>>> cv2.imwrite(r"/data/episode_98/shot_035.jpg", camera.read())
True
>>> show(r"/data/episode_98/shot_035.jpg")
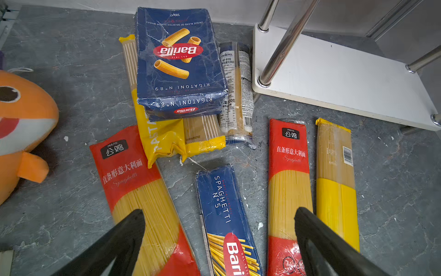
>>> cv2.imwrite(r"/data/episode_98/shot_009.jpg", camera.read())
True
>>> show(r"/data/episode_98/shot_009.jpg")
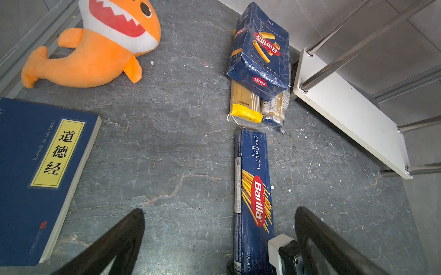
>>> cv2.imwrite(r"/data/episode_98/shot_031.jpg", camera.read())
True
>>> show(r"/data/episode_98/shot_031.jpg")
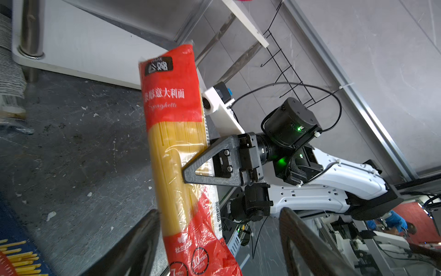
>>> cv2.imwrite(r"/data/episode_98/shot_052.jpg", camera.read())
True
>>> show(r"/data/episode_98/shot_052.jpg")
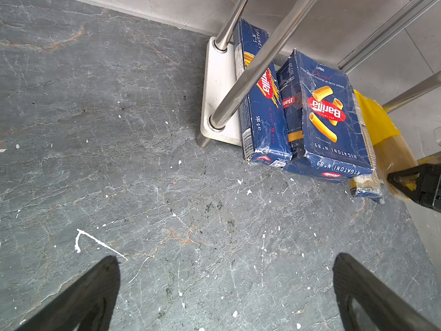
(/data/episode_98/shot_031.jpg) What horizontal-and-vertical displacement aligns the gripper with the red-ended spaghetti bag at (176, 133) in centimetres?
It needs 4.9 centimetres to the left and 0.5 centimetres up.
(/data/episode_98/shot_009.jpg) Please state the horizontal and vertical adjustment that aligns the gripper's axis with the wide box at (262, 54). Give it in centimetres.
Move 10.3 centimetres to the right and 7.4 centimetres up to align with the wide box at (262, 54).
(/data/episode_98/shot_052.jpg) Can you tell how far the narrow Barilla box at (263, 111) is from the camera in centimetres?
33.4 centimetres or so.
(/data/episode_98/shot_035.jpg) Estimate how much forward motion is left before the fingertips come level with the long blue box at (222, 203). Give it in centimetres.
11.2 centimetres or so.
